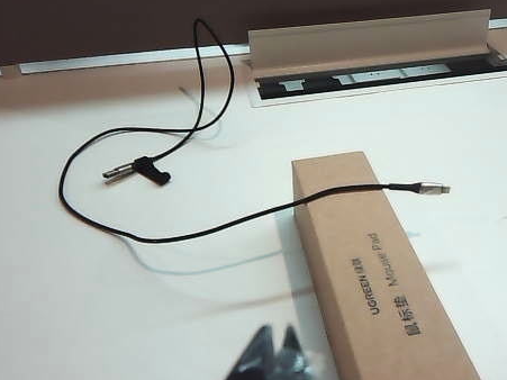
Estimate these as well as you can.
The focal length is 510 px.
What is the up/down distance the TCP must travel in the tool frame to align with the brown cardboard box at column 401, row 358?
a) 7 inches down
b) 7 inches up
a)
Is the brown cardboard box at column 401, row 358 beyond where the jaws end up after a 7.7 inches advance along their pointing direction?
a) Yes
b) No
b)
What lateral correction lines the TCP up with the brown cardboard box at column 401, row 358?
a) 2 inches to the left
b) 2 inches to the right
b)
